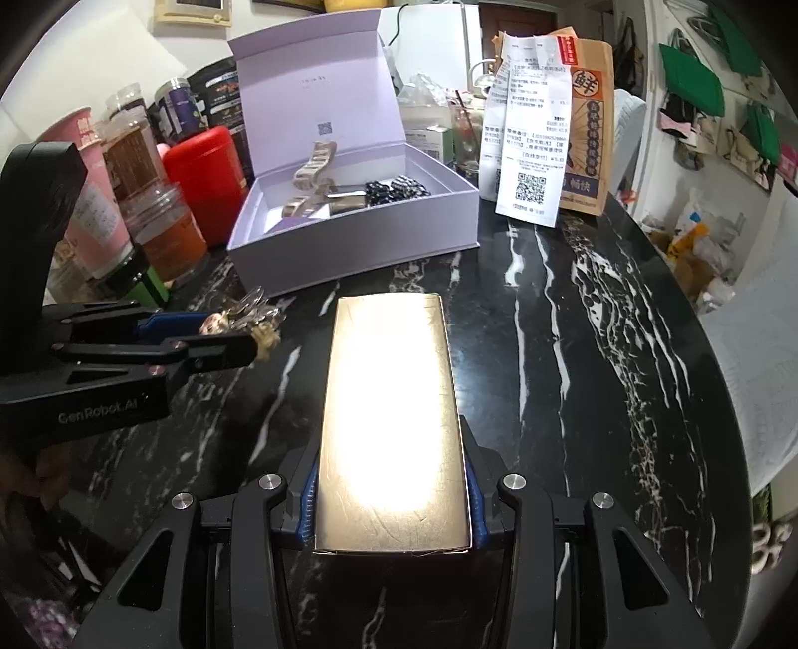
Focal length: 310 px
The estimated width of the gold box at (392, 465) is 4.3 centimeters.
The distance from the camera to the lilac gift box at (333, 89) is 32.8 centimeters.
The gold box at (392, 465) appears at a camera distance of 8.6 centimeters.
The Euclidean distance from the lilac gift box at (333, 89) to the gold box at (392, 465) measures 47.5 centimeters.
